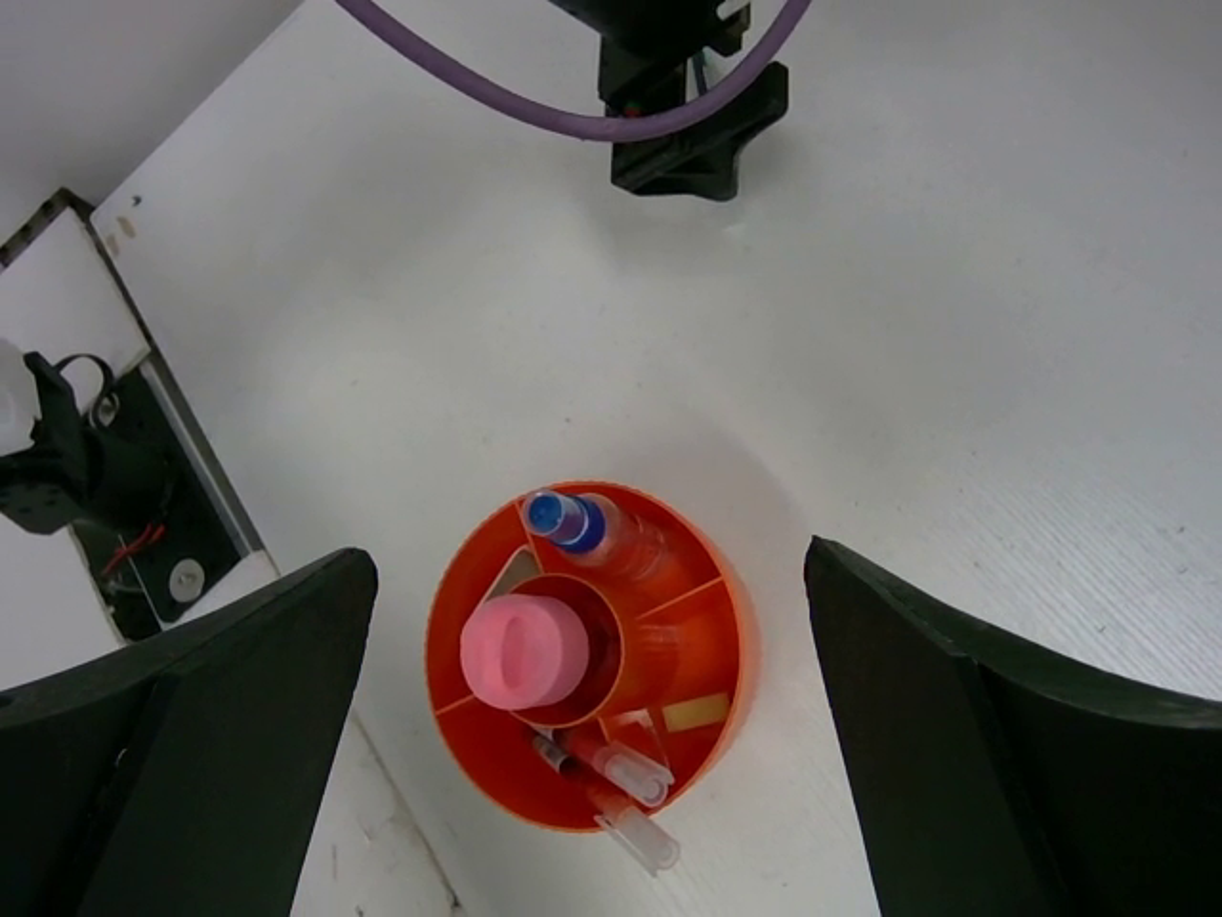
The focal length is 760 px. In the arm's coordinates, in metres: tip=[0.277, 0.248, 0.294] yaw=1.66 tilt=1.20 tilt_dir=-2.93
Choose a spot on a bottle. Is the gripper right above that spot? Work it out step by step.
Bottle: at (600, 535)
Going straight down, the gripper lands at: (744, 640)
Error right in the image ~ -0.046 m
Error up in the image ~ 0.038 m
Image right, in the arm's axes = (cos(yaw), sin(yaw)) = (cos(1.66), sin(1.66)) = (-0.089, 0.996)
Image up, in the arm's axes = (-sin(yaw), cos(yaw)) = (-0.996, -0.089)
Move = error right * image right + error up * image up = -0.046 * (-0.089, 0.996) + 0.038 * (-0.996, -0.089) = (-0.034, -0.049) m
Target = tip + move = (0.277, 0.248) + (-0.034, -0.049) = (0.243, 0.199) m
Length of the move = sqrt((-0.034)**2 + (-0.049)**2) = 0.060 m
Lined up (within 0.02 m)? 0.060 >= 0.02, so no
